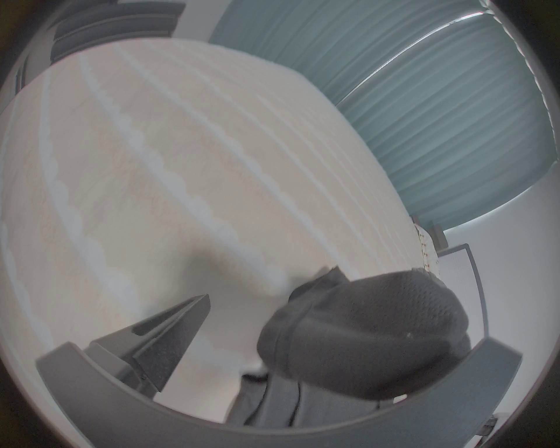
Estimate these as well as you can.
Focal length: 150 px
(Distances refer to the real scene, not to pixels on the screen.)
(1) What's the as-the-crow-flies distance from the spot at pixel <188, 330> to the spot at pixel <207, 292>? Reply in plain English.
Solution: Straight line: 31 millimeters.
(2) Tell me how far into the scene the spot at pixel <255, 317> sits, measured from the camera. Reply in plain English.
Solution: It's 103 millimeters away.
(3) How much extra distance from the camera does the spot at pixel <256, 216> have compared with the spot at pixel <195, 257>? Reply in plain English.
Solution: Estimated 41 millimeters.
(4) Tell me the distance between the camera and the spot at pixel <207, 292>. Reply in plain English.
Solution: Somewhere near 91 millimeters.
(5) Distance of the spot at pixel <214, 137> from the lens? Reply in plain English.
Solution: I'd estimate 138 millimeters.
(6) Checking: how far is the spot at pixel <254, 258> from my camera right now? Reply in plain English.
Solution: I'd say 121 millimeters.
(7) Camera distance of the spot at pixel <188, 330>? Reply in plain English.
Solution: Depth: 62 millimeters.
